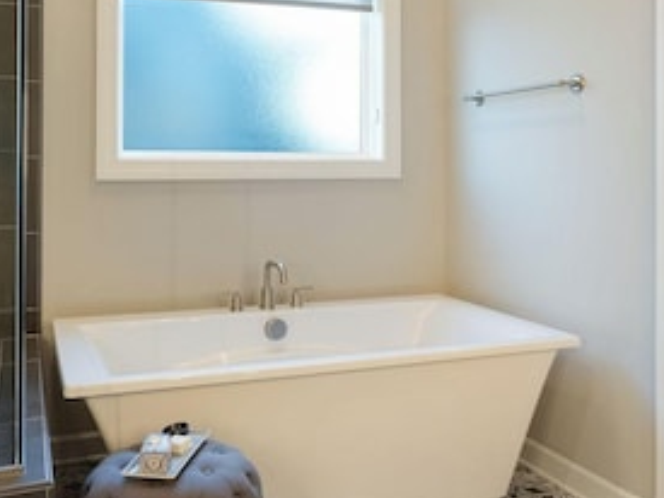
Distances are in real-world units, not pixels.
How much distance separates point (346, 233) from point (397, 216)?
9.9 inches

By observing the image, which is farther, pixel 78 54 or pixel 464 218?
pixel 464 218

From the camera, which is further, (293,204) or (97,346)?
(293,204)

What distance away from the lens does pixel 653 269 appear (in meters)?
2.24

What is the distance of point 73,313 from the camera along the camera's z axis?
267cm

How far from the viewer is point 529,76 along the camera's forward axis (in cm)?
269

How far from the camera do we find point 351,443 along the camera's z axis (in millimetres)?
2159

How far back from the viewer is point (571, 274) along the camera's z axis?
8.47ft

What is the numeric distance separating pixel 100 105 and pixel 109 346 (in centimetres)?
88

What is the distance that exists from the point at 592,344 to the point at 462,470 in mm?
604

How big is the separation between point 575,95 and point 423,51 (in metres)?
0.86

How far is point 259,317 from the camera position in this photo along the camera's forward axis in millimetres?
2747

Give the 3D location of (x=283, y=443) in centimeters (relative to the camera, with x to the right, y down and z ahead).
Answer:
(-14, 53, 208)

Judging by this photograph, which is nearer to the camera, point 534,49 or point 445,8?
point 534,49

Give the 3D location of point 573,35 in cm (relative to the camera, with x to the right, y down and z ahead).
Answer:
(81, -73, 248)

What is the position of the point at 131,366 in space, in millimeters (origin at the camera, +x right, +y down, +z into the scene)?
(-695, 395, 2508)

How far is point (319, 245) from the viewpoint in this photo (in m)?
3.05

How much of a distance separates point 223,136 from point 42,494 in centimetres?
172

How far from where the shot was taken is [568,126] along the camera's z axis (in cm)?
253

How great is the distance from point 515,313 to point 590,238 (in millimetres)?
513

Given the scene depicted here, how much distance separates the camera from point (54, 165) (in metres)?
2.59
